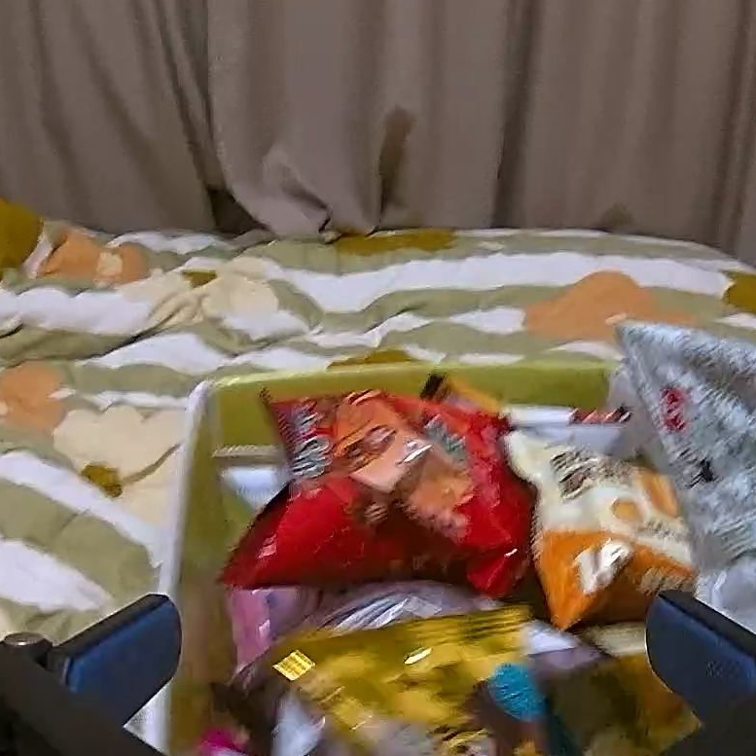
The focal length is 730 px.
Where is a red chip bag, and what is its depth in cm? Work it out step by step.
Location: (402, 486)
Endpoints: (375, 579), (382, 392)
Size in pixels = √((382 − 375)² + (579 − 392)²) = 187 px
Real size ≈ 7.4 cm
Distance from the camera = focal length × real size / size in pixels = 730 × 7.4 / 187 = 28.9 cm
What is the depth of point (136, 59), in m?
1.14
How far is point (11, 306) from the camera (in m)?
0.94
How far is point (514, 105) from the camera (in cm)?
139.1
